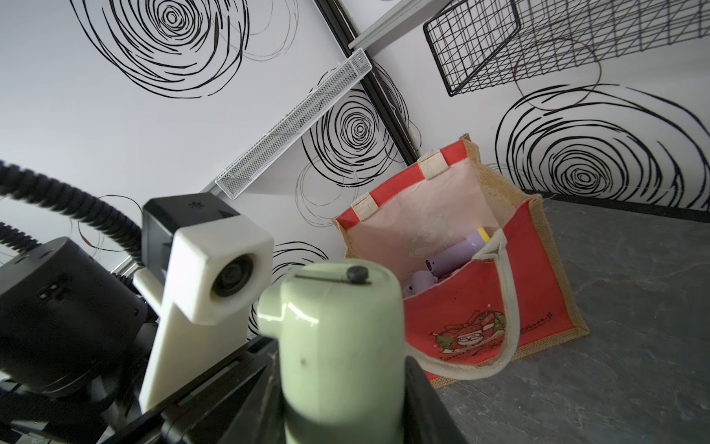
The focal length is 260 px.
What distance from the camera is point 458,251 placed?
1.626ft

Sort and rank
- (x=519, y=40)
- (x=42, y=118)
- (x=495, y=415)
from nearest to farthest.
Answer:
1. (x=495, y=415)
2. (x=519, y=40)
3. (x=42, y=118)

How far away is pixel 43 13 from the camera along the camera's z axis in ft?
1.495

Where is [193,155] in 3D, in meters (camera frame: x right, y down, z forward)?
(-0.382, -0.145, 0.604)

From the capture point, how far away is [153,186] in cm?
58.1

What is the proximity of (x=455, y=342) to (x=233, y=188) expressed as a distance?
53.5cm

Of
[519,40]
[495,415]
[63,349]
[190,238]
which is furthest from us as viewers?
[519,40]

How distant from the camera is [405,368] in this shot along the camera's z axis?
88 millimetres

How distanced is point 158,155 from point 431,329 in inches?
25.44

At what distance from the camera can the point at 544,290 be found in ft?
1.065

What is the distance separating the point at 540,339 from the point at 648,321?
11.5cm

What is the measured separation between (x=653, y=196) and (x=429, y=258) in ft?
1.169

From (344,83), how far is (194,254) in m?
0.677

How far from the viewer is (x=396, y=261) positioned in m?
0.516

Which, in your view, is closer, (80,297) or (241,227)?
(241,227)

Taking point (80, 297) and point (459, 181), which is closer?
point (80, 297)

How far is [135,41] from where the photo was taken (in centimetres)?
52.1

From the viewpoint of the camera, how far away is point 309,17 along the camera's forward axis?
0.658 metres

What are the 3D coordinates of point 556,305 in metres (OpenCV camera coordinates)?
(0.256, 0.099, 0.346)

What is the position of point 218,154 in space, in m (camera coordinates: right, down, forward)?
(-0.333, -0.153, 0.627)

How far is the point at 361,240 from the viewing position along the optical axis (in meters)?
0.477

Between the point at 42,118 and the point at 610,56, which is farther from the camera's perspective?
the point at 42,118

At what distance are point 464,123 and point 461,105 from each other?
44 mm
